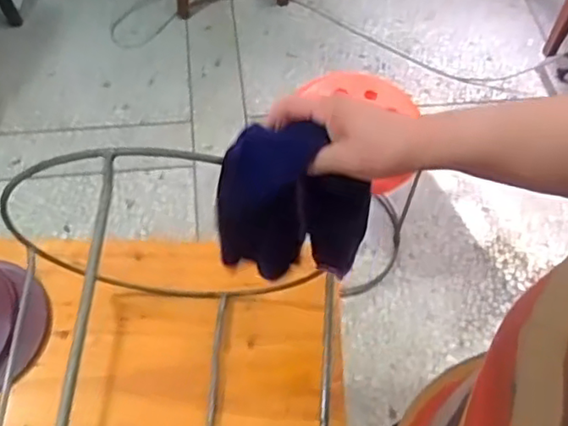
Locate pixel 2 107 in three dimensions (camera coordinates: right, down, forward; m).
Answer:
(-0.825, -0.309, 1.779)

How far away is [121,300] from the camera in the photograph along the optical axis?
79.7 cm

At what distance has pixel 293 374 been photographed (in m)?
0.764

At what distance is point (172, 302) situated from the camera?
0.802 metres

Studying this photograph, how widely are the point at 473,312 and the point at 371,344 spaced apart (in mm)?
276

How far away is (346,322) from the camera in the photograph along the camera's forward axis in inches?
56.88

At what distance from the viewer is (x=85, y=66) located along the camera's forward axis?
1.810m

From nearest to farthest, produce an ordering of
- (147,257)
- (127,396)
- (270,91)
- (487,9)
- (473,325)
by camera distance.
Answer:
(127,396) < (147,257) < (473,325) < (270,91) < (487,9)

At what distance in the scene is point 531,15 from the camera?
6.654 feet

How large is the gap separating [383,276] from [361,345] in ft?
0.620

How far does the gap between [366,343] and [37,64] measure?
49.52 inches

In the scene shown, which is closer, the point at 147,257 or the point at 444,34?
the point at 147,257

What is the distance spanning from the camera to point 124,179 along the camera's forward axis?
1573 mm

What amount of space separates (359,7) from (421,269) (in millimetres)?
960

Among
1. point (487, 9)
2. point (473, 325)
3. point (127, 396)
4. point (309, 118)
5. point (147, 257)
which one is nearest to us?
point (309, 118)

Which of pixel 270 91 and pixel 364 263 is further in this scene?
pixel 270 91

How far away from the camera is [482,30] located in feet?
6.274

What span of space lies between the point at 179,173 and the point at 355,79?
560mm

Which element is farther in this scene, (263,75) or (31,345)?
(263,75)

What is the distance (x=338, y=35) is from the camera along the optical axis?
193.8 centimetres

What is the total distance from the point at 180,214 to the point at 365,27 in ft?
2.951

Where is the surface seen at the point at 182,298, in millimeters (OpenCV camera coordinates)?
(-134, 113, 804)

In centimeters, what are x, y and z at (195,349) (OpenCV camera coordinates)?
(-11.2, 17.3, 77.2)
